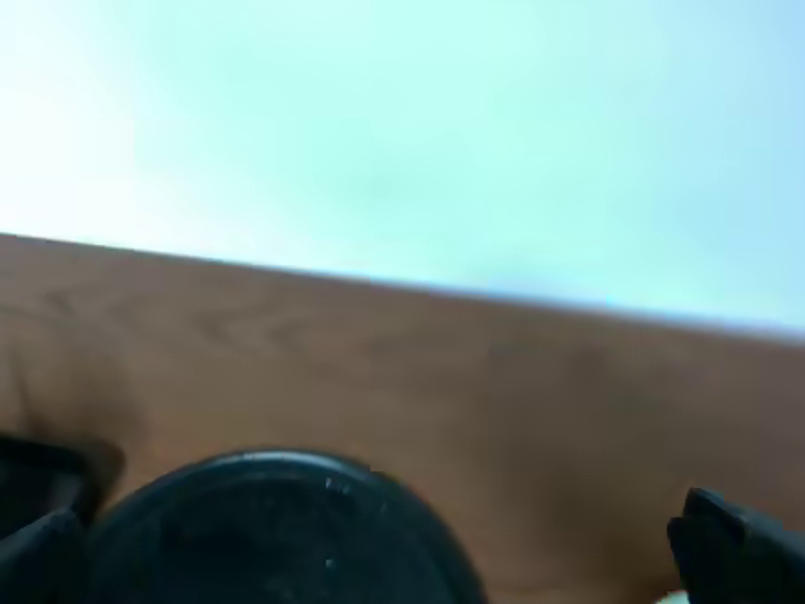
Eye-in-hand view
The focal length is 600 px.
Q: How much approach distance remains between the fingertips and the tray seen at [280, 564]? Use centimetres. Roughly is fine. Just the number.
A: 30
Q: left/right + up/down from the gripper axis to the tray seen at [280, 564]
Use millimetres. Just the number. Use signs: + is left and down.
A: [73, 319]
